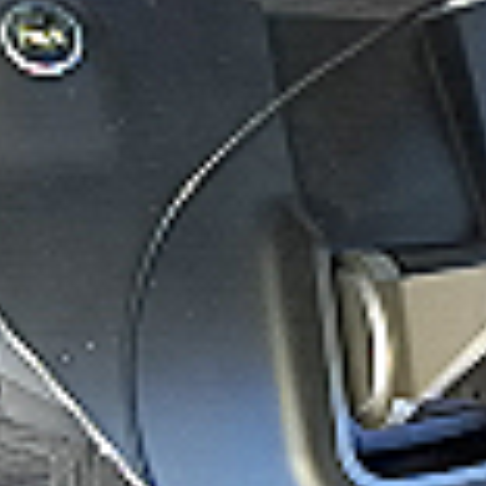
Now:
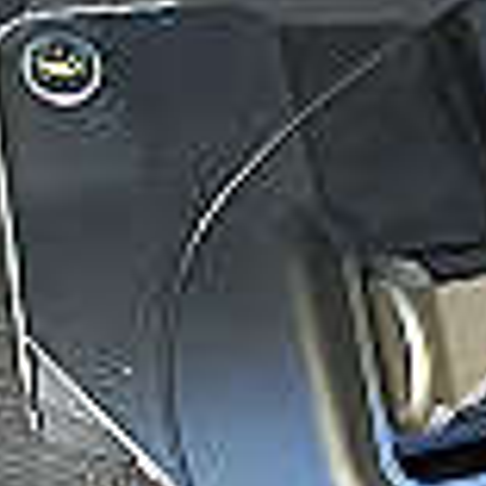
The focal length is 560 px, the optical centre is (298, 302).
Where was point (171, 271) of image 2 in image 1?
[140, 251]
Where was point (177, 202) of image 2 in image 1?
[151, 184]
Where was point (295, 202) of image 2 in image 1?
[271, 188]
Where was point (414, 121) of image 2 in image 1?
[397, 119]
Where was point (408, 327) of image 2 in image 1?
[373, 320]
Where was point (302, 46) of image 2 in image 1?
[289, 36]
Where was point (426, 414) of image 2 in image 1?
[387, 407]
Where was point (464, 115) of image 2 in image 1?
[448, 116]
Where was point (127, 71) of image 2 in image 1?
[110, 46]
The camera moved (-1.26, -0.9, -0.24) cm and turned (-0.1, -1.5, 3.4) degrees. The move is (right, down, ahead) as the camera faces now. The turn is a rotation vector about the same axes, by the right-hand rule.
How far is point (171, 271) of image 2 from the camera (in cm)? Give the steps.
In image 1: (140, 251)
Lens distortion: small
With the camera's turn undone = (140, 251) rotated by (0.1, 1.5, -3.4) degrees = (153, 259)
Parallax in x = 153 - 171 = -18 px
Pixels from centre = 153 - 298 = -145 px
Depth = (focal length * move right - pixels from centre * move ahead) / parallax = (560 * (-1.26) - (-145) * (-0.24)) / (-18) = (-705.6 - 34.8) / (-18) = -740.4 / (-18) = 41.1 cm
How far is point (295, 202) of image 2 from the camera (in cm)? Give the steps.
In image 1: (271, 188)
Lens distortion: small
With the camera's turn undone = (271, 188) rotated by (0.1, 1.5, -3.4) degrees = (279, 188)
Parallax in x = 279 - 295 = -16 px
Pixels from centre = 279 - 298 = -19 px
Depth = (focal length * move right - pixels from centre * move ahead) / parallax = (560 * (-1.26) - (-19) * (-0.24)) / (-16) = (-705.6 - 4.56) / (-16) = -710.16 / (-16) = 44.4 cm
